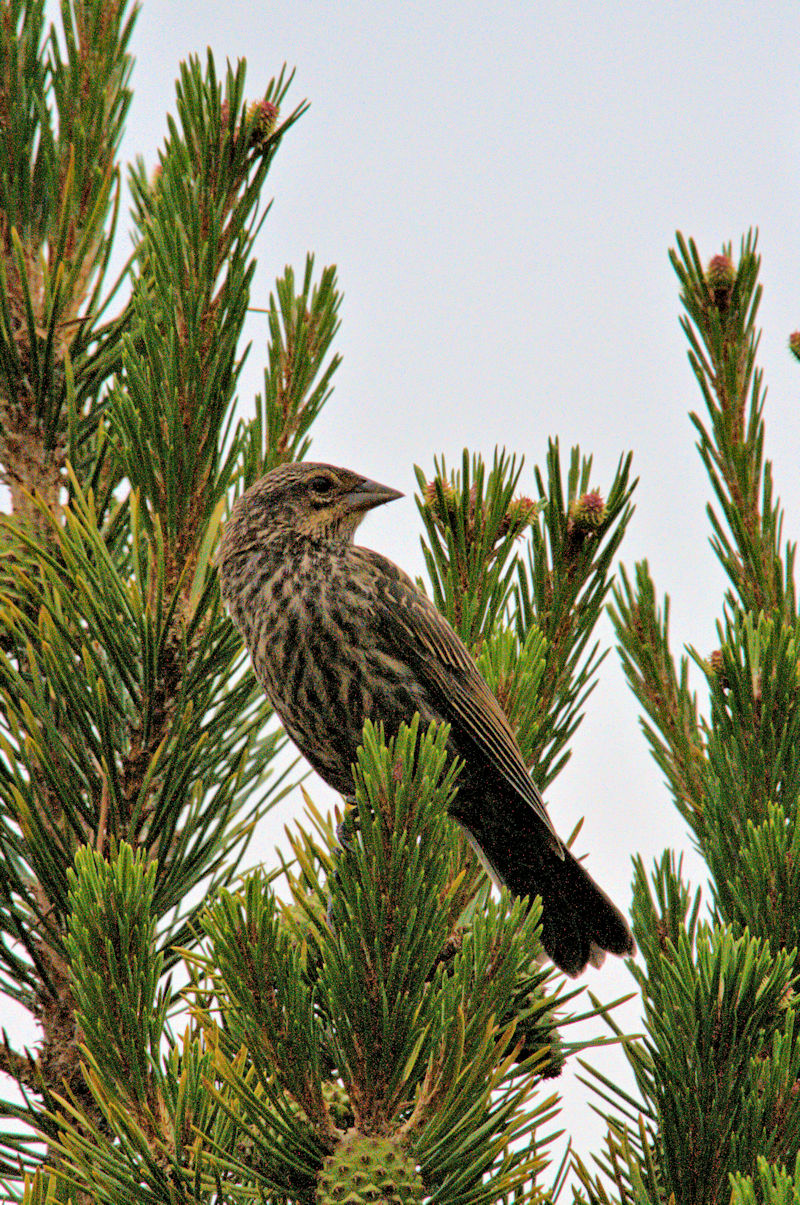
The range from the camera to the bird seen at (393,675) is 50.4cm.
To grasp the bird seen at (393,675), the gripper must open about 5.2cm.
